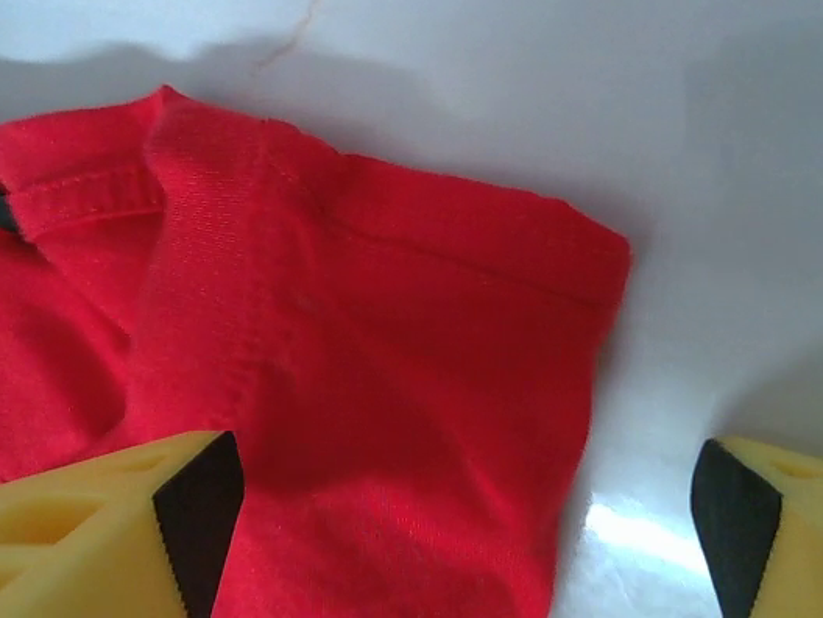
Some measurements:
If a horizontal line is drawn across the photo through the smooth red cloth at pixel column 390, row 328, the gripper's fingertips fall below it.
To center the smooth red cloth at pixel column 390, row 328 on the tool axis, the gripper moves 0.5 in left and 0.6 in up.
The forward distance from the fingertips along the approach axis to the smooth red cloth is 0.5 in.
